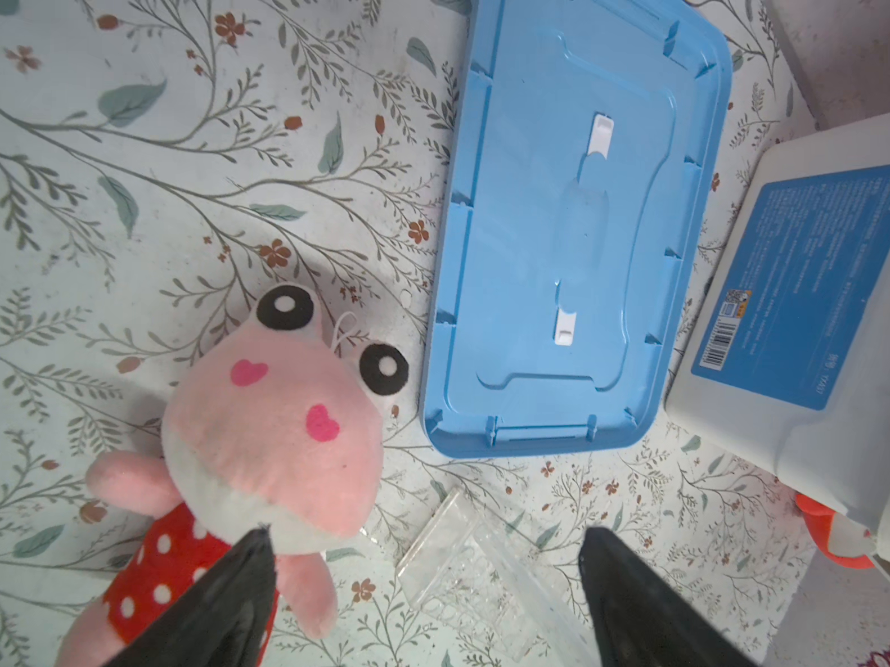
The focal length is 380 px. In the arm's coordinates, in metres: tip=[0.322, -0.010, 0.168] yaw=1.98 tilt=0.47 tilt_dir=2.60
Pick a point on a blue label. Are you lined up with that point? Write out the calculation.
Blue label: pixel (822, 226)
Spot straight below the gripper: (354, 412)
Gap right in the image: about 0.377 m
Gap up in the image: about 0.088 m
Image right, in the arm's axes = (cos(yaw), sin(yaw)) = (cos(1.98), sin(1.98)) = (-0.398, 0.917)
Image up, in the arm's axes = (-sin(yaw), cos(yaw)) = (-0.917, -0.398)
Move = gap right * image right + gap up * image up = 0.377 * (-0.398, 0.917) + 0.088 * (-0.917, -0.398) = (-0.231, 0.311) m
Goal = tip + move = (0.322, -0.010) + (-0.231, 0.311) = (0.091, 0.301) m
Length of the move = sqrt((-0.231)^2 + 0.311^2) = 0.387 m
Lined up (within 0.02 m)? 0.387 >= 0.02, so no
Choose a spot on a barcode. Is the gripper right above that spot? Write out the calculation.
Barcode: pixel (725, 329)
Spot straight below the gripper: (354, 412)
Gap right in the image: about 0.348 m
Gap up in the image: about 0.005 m
Image right, in the arm's axes = (cos(yaw), sin(yaw)) = (cos(1.98), sin(1.98)) = (-0.398, 0.917)
Image up, in the arm's axes = (-sin(yaw), cos(yaw)) = (-0.917, -0.398)
Move = gap right * image right + gap up * image up = 0.348 * (-0.398, 0.917) + 0.005 * (-0.917, -0.398) = (-0.143, 0.317) m
Goal = tip + move = (0.322, -0.010) + (-0.143, 0.317) = (0.179, 0.307) m
Length of the move = sqrt((-0.143)^2 + 0.317^2) = 0.348 m
Lined up (within 0.02 m)? 0.348 >= 0.02, so no
